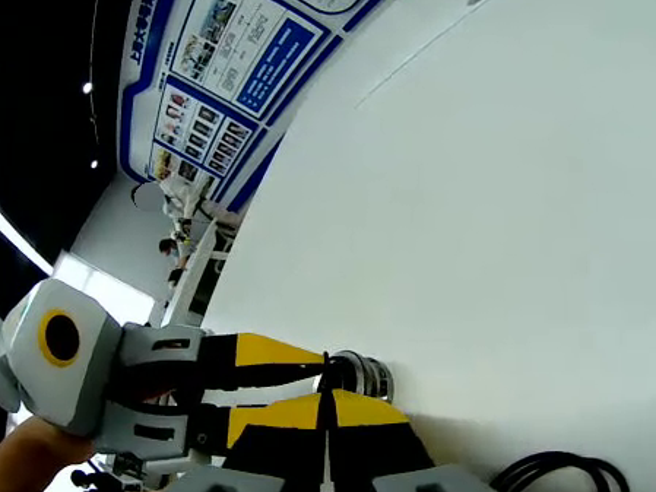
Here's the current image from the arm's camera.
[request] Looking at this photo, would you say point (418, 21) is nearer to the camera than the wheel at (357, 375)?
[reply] no
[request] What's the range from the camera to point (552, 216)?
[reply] 10.0 cm
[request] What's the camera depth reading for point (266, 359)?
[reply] 13.9 cm
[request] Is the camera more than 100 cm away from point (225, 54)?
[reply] yes
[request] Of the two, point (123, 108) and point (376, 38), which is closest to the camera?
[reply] point (376, 38)
